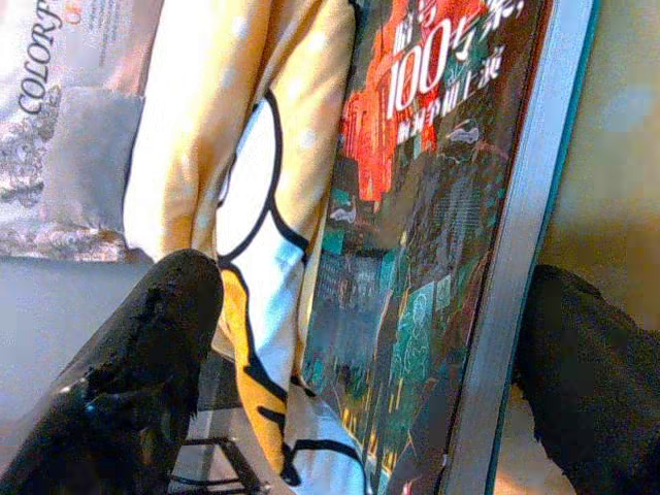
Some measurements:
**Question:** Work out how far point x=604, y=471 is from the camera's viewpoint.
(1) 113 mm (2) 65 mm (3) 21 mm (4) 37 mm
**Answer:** (2)

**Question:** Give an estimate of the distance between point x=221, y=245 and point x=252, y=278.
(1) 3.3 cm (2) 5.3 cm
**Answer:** (2)

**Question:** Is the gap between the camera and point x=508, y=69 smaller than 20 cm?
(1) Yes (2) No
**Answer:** (1)

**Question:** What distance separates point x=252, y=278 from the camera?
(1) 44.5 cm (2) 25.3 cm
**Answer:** (2)

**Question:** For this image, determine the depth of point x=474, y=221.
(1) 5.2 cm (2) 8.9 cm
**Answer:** (2)

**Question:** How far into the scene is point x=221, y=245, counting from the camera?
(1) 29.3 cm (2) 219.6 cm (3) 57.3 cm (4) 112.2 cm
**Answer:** (1)

